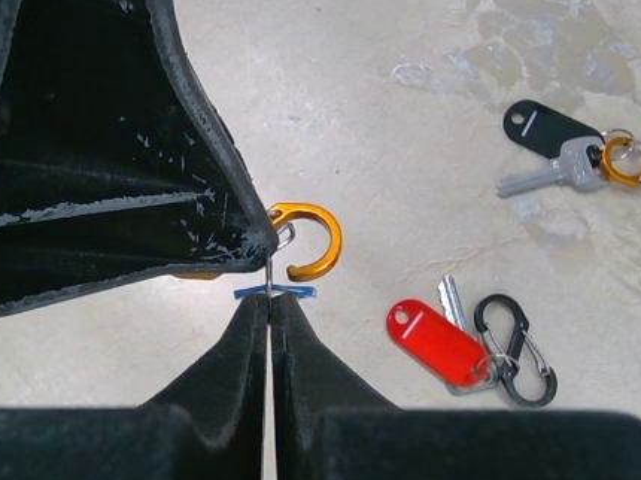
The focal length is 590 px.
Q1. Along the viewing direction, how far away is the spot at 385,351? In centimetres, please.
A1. 26.8 cm.

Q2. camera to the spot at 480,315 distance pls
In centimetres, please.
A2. 26.3 cm.

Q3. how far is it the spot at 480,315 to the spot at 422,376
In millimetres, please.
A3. 37 mm.

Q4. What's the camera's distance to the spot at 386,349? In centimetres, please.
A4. 26.8 cm.

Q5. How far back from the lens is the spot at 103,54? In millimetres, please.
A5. 89 mm.

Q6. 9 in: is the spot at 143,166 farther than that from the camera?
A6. Nope.

